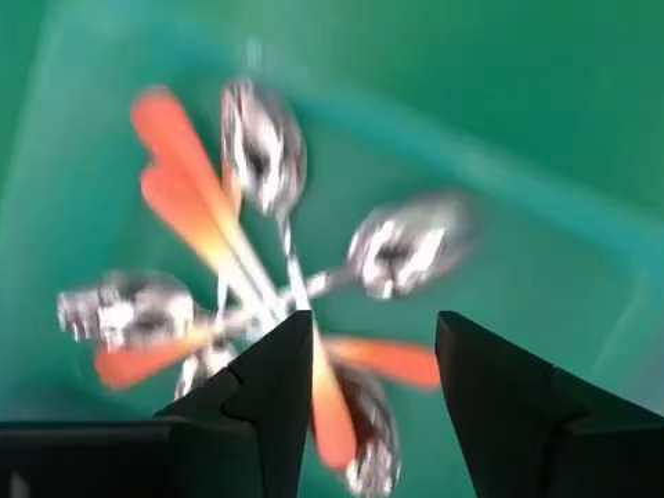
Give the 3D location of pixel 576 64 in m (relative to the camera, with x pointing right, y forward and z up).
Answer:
(0.104, 0.190, 0.079)

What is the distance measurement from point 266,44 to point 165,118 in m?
0.052

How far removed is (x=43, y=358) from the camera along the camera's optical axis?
21.0cm

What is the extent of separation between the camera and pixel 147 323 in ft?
0.621

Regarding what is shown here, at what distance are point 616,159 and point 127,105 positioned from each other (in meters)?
0.215

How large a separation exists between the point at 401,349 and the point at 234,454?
157mm

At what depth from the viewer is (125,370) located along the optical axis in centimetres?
20.3

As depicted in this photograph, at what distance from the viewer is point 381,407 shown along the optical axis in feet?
0.660

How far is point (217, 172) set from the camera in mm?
193

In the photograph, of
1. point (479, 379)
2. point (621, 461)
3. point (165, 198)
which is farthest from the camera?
point (165, 198)

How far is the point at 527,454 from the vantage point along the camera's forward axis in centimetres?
6.5

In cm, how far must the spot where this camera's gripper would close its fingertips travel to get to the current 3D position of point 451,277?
9.5

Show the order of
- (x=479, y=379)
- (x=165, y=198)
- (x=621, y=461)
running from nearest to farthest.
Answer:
(x=621, y=461), (x=479, y=379), (x=165, y=198)

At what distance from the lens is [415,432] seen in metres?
0.207

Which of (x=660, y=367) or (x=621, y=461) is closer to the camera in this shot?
(x=621, y=461)

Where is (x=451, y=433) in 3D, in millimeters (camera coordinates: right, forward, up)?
(56, 208, -87)

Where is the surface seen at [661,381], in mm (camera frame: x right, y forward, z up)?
(146, 195, -58)

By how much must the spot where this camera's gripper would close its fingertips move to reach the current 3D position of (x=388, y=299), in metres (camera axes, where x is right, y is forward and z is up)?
(0.014, 0.085, -0.002)

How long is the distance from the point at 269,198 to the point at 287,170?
14mm

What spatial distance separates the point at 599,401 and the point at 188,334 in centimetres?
16.7

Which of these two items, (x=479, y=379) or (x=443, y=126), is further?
(x=443, y=126)

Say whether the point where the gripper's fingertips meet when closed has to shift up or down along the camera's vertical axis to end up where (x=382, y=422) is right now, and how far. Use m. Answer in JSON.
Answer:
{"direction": "down", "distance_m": 0.059}

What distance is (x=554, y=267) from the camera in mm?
196

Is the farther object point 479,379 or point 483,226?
point 483,226

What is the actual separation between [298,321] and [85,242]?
152mm

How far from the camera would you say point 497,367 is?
75 mm

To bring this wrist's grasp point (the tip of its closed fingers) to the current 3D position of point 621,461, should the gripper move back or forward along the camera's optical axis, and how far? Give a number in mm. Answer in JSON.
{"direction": "back", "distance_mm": 63}
